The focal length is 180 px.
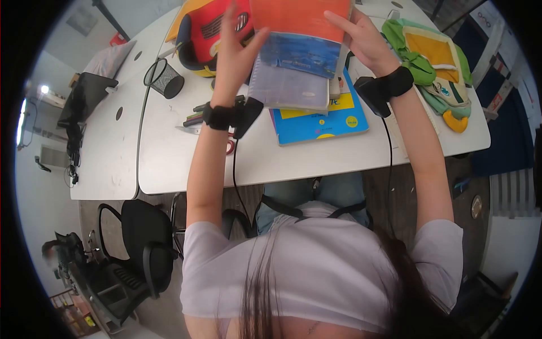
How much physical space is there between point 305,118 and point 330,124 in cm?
5.1

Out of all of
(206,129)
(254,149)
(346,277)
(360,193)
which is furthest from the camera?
(360,193)

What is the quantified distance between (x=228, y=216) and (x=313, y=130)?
1.109ft

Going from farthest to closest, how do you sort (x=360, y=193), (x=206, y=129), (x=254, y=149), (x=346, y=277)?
(x=360, y=193), (x=254, y=149), (x=206, y=129), (x=346, y=277)

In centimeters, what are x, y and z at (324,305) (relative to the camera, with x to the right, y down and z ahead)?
(3.9, 13.0, 12.2)

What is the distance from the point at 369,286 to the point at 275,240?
0.146 m

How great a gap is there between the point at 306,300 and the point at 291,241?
101 mm

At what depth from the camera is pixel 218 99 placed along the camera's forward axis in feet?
0.685

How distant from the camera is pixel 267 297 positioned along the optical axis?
142 millimetres

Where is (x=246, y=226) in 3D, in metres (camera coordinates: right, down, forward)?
(-0.124, 0.202, 0.566)

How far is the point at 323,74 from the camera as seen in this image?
0.889ft

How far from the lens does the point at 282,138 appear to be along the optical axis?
0.327m

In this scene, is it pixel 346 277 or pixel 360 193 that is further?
pixel 360 193

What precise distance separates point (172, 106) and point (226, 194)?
0.722 meters

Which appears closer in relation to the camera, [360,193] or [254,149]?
[254,149]

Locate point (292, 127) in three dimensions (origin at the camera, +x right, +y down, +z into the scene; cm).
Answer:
(2.0, -7.6, 32.7)

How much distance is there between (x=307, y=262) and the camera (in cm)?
18.4

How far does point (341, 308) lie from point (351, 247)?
91mm

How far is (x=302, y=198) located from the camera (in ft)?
1.791

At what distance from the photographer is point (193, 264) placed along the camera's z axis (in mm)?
197

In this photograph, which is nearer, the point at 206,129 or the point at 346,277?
the point at 346,277

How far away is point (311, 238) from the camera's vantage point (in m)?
0.230

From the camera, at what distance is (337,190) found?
516 millimetres
